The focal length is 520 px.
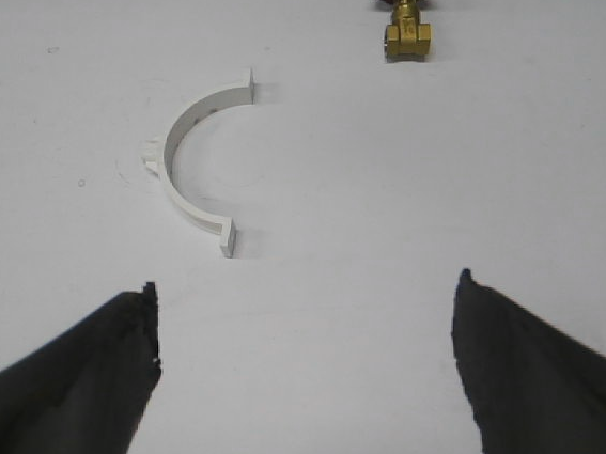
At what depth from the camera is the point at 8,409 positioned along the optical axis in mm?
69

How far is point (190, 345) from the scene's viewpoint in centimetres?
33.3

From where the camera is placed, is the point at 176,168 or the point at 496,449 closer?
the point at 496,449

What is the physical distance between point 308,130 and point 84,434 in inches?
13.20

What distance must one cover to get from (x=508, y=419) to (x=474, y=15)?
16.83 inches

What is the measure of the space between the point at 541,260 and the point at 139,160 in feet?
0.96

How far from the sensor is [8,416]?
0.07 metres

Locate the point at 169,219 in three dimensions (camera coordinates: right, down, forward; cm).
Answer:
(-9.5, -0.5, 37.3)

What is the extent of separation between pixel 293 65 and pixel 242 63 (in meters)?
0.04

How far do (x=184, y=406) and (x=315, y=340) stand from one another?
0.286 feet

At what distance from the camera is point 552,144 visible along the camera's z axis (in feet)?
1.27

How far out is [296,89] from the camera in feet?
1.37

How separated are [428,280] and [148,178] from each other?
214mm

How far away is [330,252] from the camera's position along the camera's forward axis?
35.6 cm

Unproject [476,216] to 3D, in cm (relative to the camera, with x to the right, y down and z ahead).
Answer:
(12.0, -0.8, 36.4)

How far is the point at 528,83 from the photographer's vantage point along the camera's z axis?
411mm

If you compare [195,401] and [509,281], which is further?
[509,281]

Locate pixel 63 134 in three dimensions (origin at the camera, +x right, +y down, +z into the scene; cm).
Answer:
(-18.7, -7.3, 40.8)

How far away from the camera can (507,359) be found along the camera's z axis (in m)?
0.10

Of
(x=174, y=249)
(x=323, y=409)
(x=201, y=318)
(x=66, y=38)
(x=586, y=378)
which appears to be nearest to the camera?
(x=586, y=378)

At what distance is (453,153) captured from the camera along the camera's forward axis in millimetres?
387

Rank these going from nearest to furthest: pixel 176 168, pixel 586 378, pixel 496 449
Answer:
pixel 586 378 < pixel 496 449 < pixel 176 168
